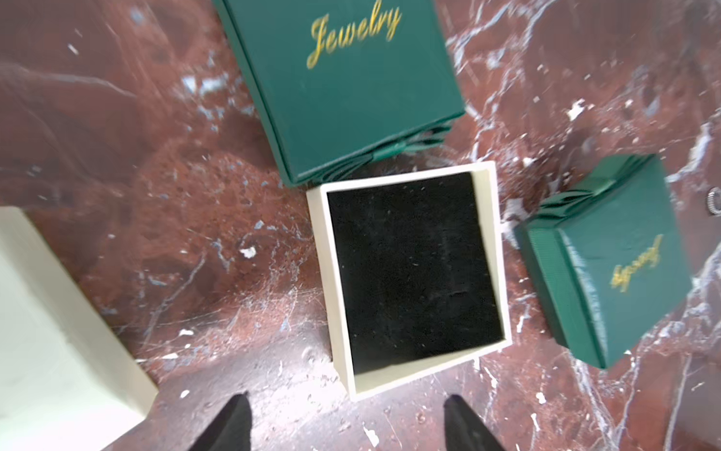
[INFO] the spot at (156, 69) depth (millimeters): 135
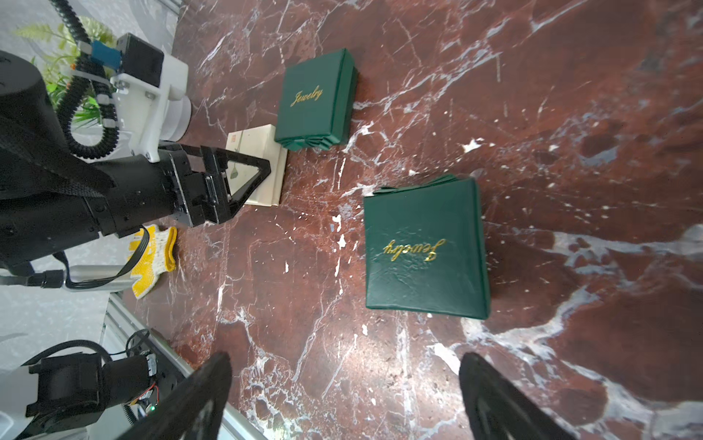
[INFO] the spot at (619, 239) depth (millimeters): 150
